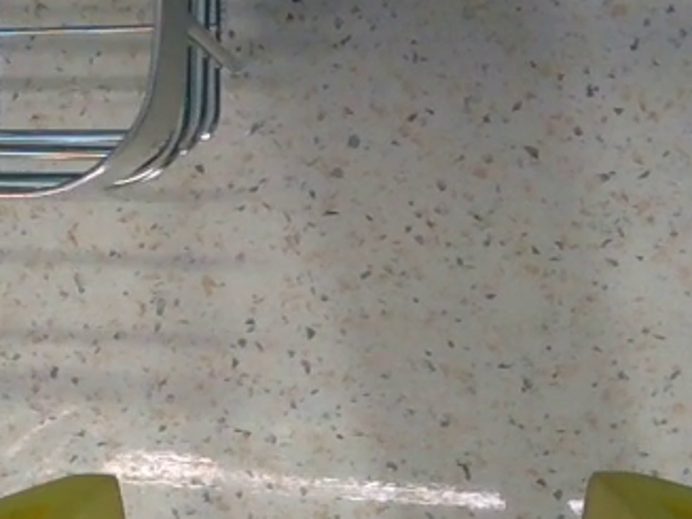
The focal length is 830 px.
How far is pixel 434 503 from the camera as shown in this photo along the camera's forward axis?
24.9 cm

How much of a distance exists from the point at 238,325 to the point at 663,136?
13.3cm

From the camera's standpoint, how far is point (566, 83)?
0.227 m

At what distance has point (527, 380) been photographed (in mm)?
240

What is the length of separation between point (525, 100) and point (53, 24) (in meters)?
0.142

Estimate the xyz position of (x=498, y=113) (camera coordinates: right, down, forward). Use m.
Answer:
(0.043, -0.041, 0.231)

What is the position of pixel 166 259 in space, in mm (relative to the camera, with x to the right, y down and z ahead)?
(-54, 0, 250)

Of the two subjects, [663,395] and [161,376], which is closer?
[663,395]

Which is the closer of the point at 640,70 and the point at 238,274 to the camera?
the point at 640,70

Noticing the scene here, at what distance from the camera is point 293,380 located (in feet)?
0.819

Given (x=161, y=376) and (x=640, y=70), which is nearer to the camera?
(x=640, y=70)

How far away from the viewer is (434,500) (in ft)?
0.816

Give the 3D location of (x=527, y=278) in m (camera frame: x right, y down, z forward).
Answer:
(0.051, 0.005, 0.236)

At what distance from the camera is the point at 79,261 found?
0.254 m

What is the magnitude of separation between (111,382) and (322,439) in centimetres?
6.8

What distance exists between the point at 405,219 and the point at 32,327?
0.398 ft

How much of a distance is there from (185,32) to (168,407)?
0.139 m

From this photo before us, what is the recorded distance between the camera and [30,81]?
0.249 meters

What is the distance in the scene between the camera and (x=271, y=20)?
0.774ft

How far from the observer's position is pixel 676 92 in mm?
223

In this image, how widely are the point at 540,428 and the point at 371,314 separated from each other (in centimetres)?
5.8
